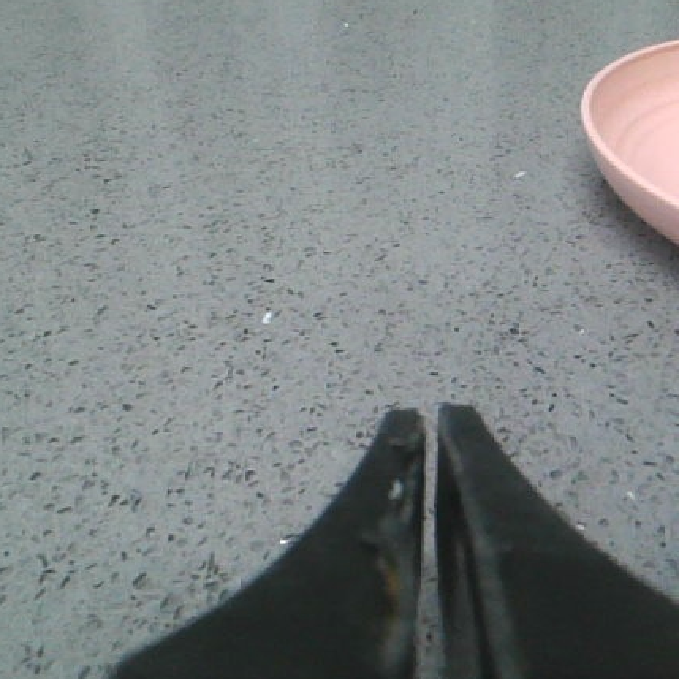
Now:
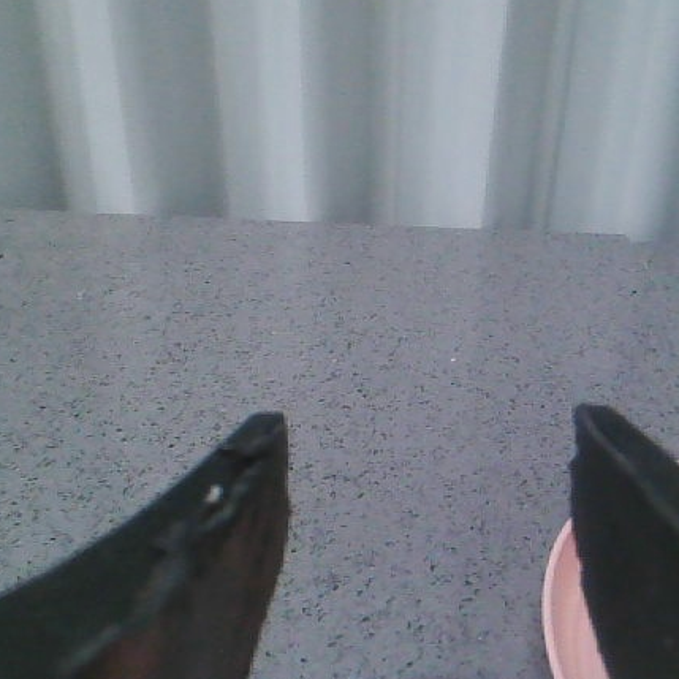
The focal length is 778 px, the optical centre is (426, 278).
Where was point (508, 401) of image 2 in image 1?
[534, 47]
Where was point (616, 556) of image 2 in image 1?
on the gripper
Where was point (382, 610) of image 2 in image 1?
[405, 166]
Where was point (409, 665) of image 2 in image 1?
[436, 195]
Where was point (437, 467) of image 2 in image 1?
[459, 86]
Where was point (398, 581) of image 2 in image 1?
[421, 149]
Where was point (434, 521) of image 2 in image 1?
[458, 116]
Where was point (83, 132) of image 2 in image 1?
out of view
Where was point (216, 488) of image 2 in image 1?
on the gripper
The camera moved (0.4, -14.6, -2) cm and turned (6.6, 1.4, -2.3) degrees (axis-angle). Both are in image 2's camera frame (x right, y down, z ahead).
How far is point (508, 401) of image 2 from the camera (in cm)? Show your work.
In image 1: (534, 47)
Lens distortion: small
With the camera's turn undone = (534, 47) rotated by (-6.6, -1.4, 2.3) degrees = (519, 146)
Shift in y = 146 - 401 = -255 px
Pixels from centre = 146 - 278 = -132 px
Depth = (focal length · move down - pixels from centre · move ahead) / shift = (778 · (-14.6) - (-132) · (-2)) / (-255) = (-11358.8 - 264) / (-255) = -11622.8 / (-255) = 45.6 cm
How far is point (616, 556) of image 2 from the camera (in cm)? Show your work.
In image 1: it moves with the camera, so can't triangulate
Estimated depth ≈ 9.5 cm
